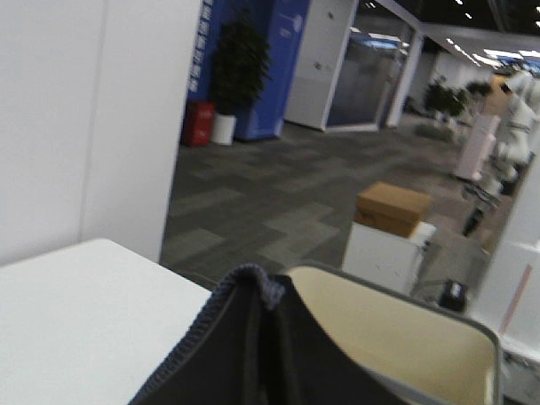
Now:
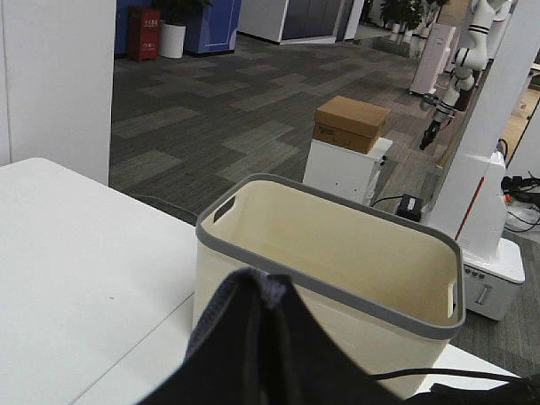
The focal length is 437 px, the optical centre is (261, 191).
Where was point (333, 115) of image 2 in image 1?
[374, 201]
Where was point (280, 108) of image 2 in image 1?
[322, 191]
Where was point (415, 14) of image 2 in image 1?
[458, 104]
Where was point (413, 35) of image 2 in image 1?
[456, 122]
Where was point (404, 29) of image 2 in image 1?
[447, 117]
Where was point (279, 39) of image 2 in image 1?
[323, 127]
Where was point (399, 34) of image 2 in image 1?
[442, 121]
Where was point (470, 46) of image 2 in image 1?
[509, 141]
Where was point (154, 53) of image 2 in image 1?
[205, 140]
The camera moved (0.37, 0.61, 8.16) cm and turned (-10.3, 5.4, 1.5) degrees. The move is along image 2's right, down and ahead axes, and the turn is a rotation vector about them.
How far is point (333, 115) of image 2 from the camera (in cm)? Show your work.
Same point in image 1: (374, 201)
Lens distortion: small
Without the rotation = (374, 201) rotated by (10.3, -5.4, -1.5) degrees = (331, 120)
Shift in y = 120 - 115 = 5 px, too small to triangulate
Depth by eye ≈ 204.8 cm
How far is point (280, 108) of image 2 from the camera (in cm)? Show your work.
Same point in image 1: (322, 191)
Lens distortion: small
Without the rotation = (322, 191) rotated by (10.3, -5.4, -1.5) degrees = (280, 111)
Shift in y = 111 - 108 = 3 px, too small to triangulate
Depth by eye ≈ 447.0 cm
